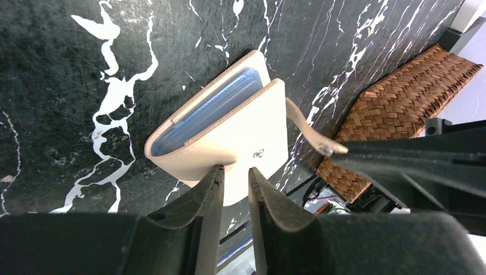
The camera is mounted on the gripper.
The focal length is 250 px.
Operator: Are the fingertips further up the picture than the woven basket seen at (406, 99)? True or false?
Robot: False.
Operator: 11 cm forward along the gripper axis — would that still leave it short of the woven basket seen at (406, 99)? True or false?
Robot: true
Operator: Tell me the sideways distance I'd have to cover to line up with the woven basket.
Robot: About 21.2 cm to the right, I think.
